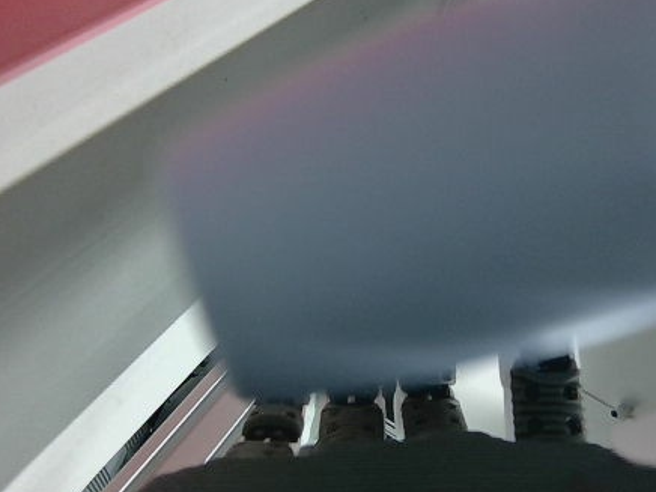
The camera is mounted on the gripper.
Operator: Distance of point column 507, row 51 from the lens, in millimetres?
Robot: 119 millimetres.
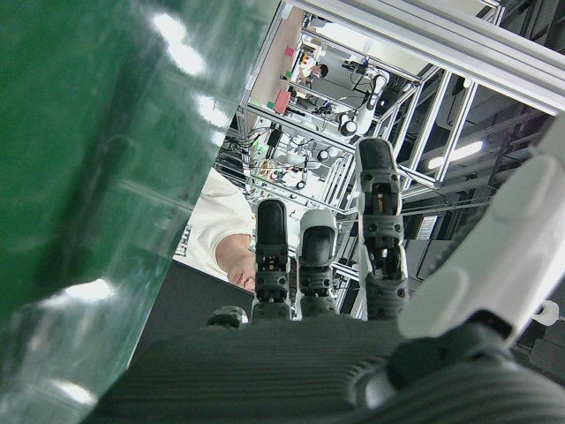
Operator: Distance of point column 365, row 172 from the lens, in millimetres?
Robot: 193 millimetres.
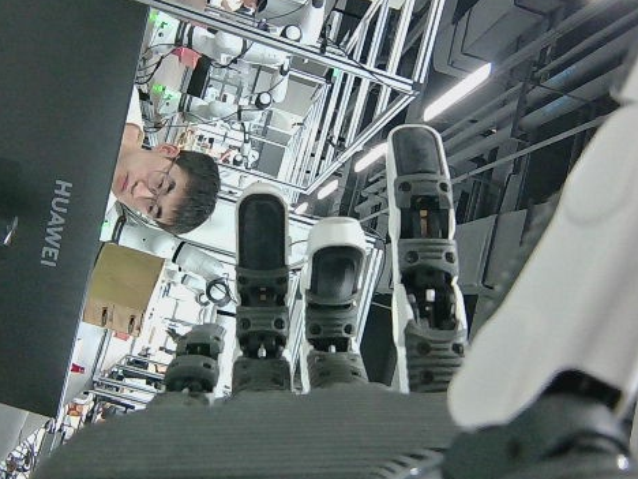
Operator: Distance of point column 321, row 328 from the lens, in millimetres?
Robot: 218 millimetres.
